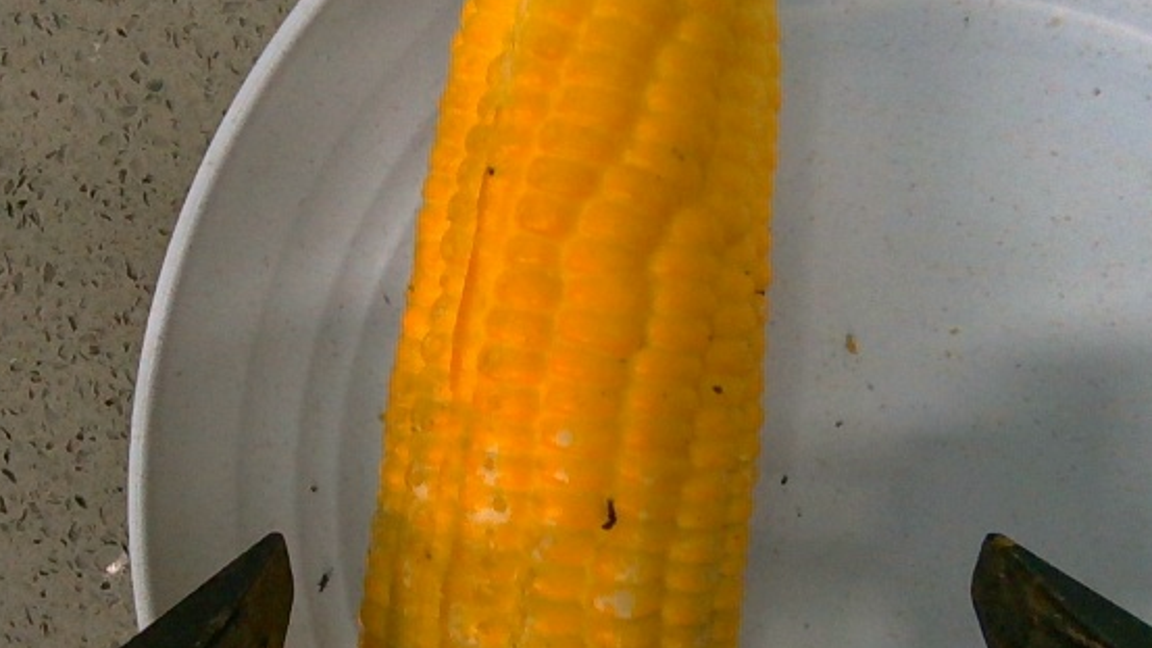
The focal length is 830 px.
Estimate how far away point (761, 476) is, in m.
0.13
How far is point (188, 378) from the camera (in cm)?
11.9
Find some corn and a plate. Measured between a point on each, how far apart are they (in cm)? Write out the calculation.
Corn: at (559, 555), depth ≈ 8.9 cm
Plate: at (990, 363), depth ≈ 12.5 cm
Gap across the image ≈ 6.9 cm
Depth gap = 12.5 - 8.9 = 3.6 cm
Total distance = √(gap across the image² + depth gap²) = √(6.9² + 3.6²) = 7.8 cm
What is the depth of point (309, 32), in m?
0.11
